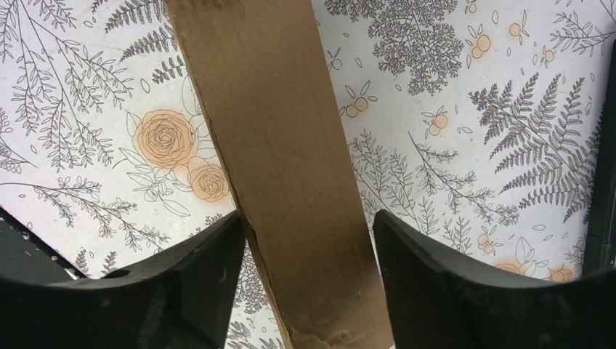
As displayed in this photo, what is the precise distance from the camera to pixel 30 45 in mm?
189

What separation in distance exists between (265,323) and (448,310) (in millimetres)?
212

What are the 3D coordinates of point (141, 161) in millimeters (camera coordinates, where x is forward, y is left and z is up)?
(212, 115, 12)

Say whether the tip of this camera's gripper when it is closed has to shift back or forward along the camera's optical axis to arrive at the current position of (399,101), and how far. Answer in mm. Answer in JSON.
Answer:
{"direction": "forward", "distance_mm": 71}

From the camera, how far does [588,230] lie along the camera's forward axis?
0.26 metres

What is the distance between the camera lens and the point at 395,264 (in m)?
0.11

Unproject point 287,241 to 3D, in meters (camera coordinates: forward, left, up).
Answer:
(0.123, 0.009, -0.025)

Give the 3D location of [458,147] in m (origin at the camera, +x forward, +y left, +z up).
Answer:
(0.233, -0.110, 0.023)

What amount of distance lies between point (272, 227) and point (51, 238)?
0.636 feet

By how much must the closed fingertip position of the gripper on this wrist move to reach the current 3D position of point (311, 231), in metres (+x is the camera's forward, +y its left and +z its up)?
(-0.023, -0.001, -0.003)

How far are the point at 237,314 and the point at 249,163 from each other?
17.6 cm

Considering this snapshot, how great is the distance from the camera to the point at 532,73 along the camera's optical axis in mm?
226

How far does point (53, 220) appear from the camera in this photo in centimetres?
21.4

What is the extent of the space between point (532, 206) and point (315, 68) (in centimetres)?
23.1

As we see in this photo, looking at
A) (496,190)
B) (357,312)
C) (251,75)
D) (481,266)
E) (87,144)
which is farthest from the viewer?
(496,190)

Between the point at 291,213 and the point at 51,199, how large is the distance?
190 millimetres

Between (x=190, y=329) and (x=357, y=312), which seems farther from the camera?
(x=357, y=312)

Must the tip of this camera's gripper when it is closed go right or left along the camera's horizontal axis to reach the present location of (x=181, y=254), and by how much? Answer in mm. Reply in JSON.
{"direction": "left", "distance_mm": 37}

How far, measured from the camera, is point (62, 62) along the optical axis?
0.634ft

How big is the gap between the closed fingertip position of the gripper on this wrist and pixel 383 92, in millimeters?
116

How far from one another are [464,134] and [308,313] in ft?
0.58

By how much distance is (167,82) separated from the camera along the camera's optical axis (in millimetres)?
202

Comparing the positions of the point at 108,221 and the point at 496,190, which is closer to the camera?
the point at 108,221

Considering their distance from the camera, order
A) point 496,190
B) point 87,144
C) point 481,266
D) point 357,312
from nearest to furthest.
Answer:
1. point 481,266
2. point 357,312
3. point 87,144
4. point 496,190

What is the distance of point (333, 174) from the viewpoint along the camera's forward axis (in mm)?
126

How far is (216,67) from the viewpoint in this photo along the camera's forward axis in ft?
0.36
